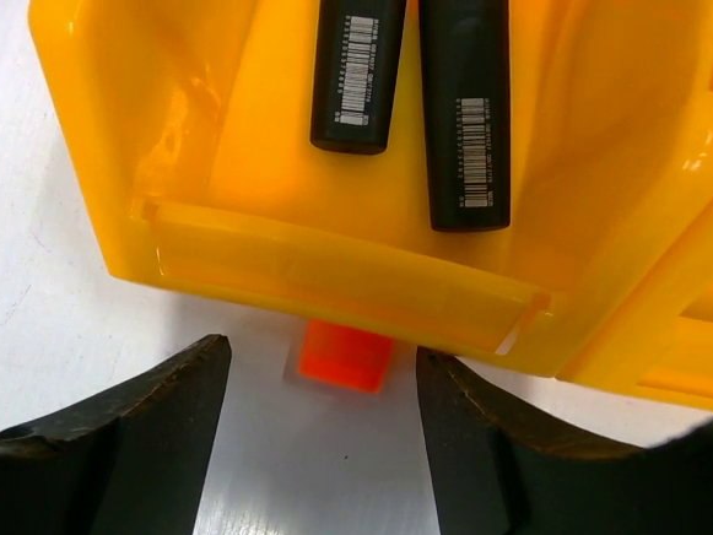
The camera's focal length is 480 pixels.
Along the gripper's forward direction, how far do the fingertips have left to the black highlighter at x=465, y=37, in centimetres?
6.9cm from the fingertips.

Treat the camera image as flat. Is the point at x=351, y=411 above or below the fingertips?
In the camera image, the point at x=351, y=411 is below the fingertips.

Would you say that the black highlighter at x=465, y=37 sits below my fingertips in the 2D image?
No.

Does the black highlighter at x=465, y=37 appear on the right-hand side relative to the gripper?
yes

